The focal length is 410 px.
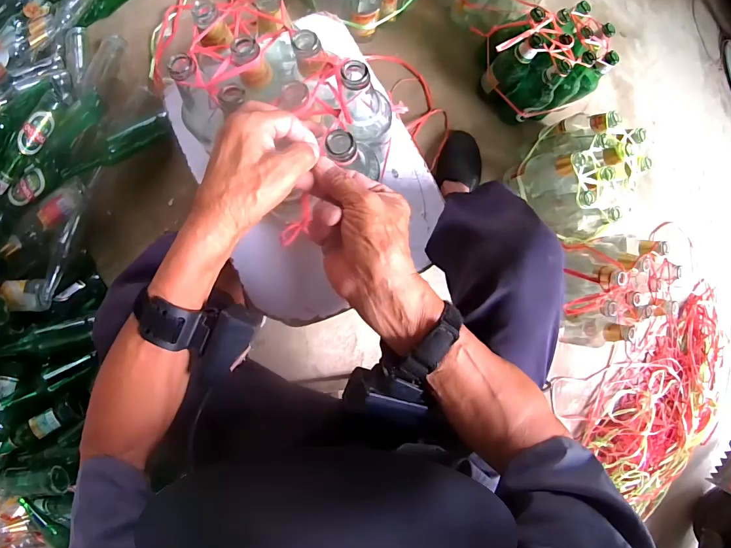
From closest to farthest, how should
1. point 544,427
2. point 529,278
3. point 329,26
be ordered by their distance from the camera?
point 544,427, point 529,278, point 329,26

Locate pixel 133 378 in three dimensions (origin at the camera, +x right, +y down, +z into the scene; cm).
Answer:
(-17.2, 8.4, 26.4)

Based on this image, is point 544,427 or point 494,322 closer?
point 544,427

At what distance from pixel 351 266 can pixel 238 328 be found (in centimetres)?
9.9

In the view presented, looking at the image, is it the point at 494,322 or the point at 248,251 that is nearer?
the point at 494,322

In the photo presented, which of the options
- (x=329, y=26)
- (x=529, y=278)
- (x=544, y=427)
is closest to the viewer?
(x=544, y=427)

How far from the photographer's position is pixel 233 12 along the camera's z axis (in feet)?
1.085

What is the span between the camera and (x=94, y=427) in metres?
0.265

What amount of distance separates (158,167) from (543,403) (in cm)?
82.0

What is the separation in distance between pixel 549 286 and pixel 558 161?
38.1 cm

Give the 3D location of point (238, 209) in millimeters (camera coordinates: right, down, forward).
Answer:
(-88, -44, 267)

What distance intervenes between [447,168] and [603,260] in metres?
0.364

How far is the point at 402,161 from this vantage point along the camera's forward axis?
1.949 feet

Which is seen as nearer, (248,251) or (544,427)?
(544,427)

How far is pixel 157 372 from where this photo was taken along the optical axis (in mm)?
278

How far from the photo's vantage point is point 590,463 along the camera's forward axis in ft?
0.942

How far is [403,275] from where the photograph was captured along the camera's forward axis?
0.987 feet

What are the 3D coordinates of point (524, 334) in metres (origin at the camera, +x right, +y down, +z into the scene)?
(0.157, 0.061, 0.371)

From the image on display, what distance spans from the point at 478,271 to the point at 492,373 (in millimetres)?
128

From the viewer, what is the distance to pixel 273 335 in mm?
793

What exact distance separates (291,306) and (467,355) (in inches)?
13.02

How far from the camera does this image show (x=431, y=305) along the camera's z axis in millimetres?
309

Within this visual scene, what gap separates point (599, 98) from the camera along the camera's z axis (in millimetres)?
860
